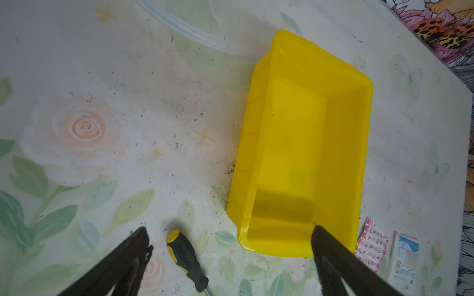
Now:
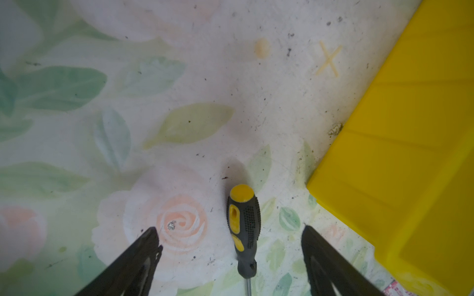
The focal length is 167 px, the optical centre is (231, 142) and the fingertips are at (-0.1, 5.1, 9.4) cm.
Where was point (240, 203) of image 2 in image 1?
[170, 243]
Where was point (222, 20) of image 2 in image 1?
[131, 150]
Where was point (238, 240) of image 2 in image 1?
[181, 267]
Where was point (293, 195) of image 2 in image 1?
[220, 221]
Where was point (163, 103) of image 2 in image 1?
[112, 205]
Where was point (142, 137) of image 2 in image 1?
[105, 227]
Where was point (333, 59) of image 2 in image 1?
[207, 134]
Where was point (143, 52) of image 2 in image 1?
[93, 185]
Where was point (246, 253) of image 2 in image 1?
[190, 273]
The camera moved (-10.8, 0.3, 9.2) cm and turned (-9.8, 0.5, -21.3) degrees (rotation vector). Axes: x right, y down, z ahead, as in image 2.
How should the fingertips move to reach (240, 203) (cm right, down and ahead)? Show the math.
Match in image 1: (170, 243)
Lens distortion: small
With the camera's turn undone = (170, 243) rotated by (9.8, -0.5, 21.3) degrees = (147, 182)
Disparity in x = 147 - 240 = -93 px
Pixels from centre = 147 - 231 = -84 px
Depth = (focal length * move right - pixels from centre * move ahead) / disparity = (167 * (-10.8) - (-84) * 9.2) / (-93) = (-1803.6 - (-772.8)) / (-93) = -1030.8 / (-93) = 11.1 cm
Right of the camera: about 0.6 cm
Down from the camera: about 3.8 cm
Offset = (right, down, depth) - fingertips = (0.6, 3.8, 11.1) - (-0.1, 5.1, 9.4) = (0.7, -1.3, 1.7) cm
Would the fingertips close on that exact spot? no
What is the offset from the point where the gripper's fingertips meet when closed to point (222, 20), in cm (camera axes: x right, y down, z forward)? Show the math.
Match in image 1: (131, 150)
Lens distortion: small
With the camera's turn undone = (131, 150) rotated by (9.8, -0.5, 21.3) degrees = (136, 83)
Disparity in x = 136 - 222 = -86 px
Pixels from centre = 136 - 231 = -95 px
Depth = (focal length * move right - pixels from centre * move ahead) / disparity = (167 * (-10.8) - (-95) * 9.2) / (-86) = (-1803.6 - (-874)) / (-86) = -929.6 / (-86) = 10.8 cm
Right of the camera: about -0.6 cm
Down from the camera: about -7.4 cm
Offset = (right, down, depth) - fingertips = (-0.6, -7.4, 10.8) - (-0.1, 5.1, 9.4) = (-0.5, -12.5, 1.4) cm
Would the fingertips close on that exact spot? no
